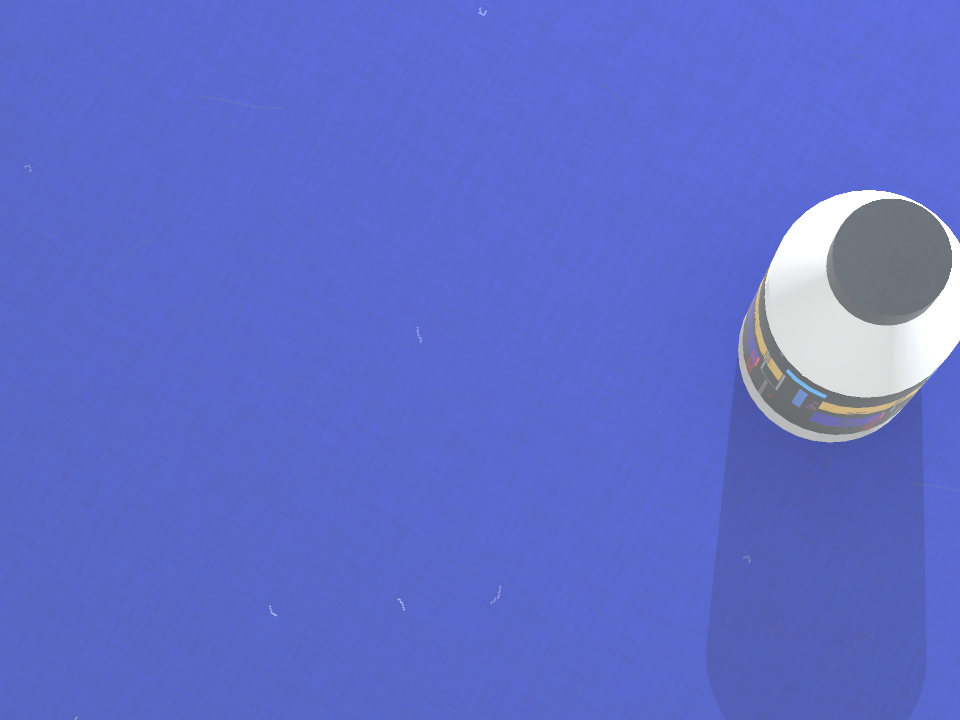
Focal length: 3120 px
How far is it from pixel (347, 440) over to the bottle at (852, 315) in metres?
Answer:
About 0.177 meters
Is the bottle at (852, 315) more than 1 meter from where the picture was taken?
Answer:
No
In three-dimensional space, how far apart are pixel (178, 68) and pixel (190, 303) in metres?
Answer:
About 0.071 meters
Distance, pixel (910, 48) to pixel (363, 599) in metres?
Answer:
About 0.230 meters
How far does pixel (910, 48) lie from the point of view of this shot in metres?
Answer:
About 0.927 meters
